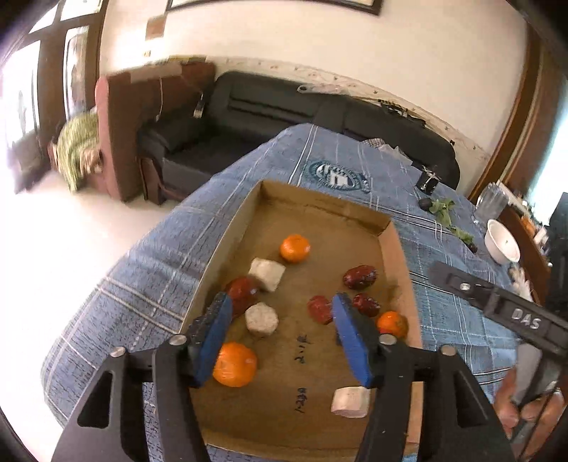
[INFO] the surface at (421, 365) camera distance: 2.3 in
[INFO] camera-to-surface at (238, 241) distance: 9.8 in
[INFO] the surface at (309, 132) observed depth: 23.0 in
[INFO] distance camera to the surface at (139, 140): 41.4 in
